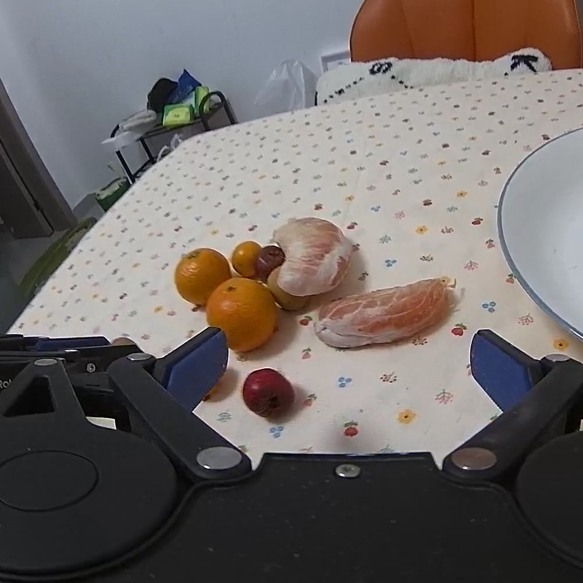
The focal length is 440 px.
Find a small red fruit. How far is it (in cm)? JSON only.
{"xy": [269, 395], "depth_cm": 19.0}
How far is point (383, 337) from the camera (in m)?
0.212
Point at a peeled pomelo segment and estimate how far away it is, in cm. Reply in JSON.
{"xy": [391, 313], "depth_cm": 20.8}
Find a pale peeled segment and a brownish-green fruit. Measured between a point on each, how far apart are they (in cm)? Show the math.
Pale peeled segment: at (317, 251), depth ~ 24.9 cm
Brownish-green fruit: at (291, 303), depth ~ 24.8 cm
Difference across the image ~ 3.4 cm
Depth difference = 24.9 - 24.8 = 0.1 cm
Total distance = sqrt(difference across the image**2 + depth difference**2) = sqrt(3.4**2 + 0.1**2) = 3.4 cm
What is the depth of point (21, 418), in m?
0.054
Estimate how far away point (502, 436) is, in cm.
6.2
